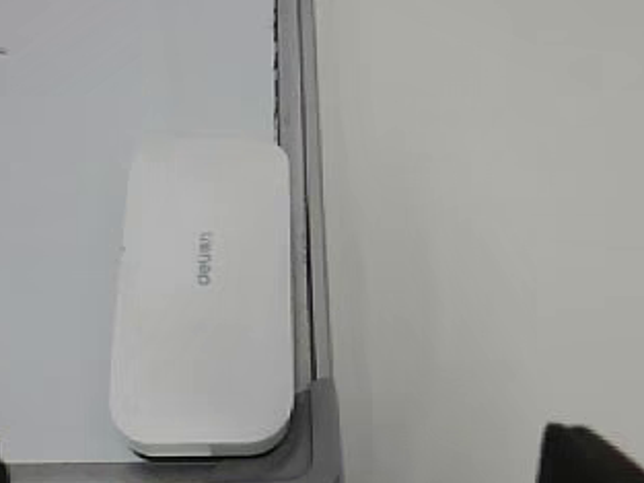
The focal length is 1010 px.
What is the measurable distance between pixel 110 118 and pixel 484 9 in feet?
0.59

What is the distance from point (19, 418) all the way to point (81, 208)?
93mm

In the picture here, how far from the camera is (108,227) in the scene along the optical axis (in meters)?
0.39

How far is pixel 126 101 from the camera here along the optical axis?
0.43 metres

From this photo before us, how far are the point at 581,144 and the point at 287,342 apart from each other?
0.17 metres

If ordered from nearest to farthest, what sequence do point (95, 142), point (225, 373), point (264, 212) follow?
point (225, 373) < point (264, 212) < point (95, 142)

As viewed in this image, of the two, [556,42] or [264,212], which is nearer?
[264,212]

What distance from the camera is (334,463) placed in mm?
321

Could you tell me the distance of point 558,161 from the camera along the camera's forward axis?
1.380 ft

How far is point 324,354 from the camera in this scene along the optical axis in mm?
353

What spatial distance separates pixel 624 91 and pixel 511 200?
0.08 m

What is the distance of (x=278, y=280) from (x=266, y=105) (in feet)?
0.38

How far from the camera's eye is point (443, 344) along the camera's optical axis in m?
0.37

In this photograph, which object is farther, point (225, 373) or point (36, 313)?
point (36, 313)

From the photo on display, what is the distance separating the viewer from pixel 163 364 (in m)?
0.32

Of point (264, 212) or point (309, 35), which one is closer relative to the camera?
point (264, 212)

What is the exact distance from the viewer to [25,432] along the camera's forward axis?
1.095 feet

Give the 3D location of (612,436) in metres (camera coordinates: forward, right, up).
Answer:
(0.346, 0.098, -0.067)

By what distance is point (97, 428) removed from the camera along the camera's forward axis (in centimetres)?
33.5

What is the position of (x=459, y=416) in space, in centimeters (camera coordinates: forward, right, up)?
(34.9, 4.8, -6.1)

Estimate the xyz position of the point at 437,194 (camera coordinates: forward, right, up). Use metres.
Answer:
(0.409, 0.046, 0.019)

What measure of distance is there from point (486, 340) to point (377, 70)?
14.3 cm

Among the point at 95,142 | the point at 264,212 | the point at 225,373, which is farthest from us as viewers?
the point at 95,142
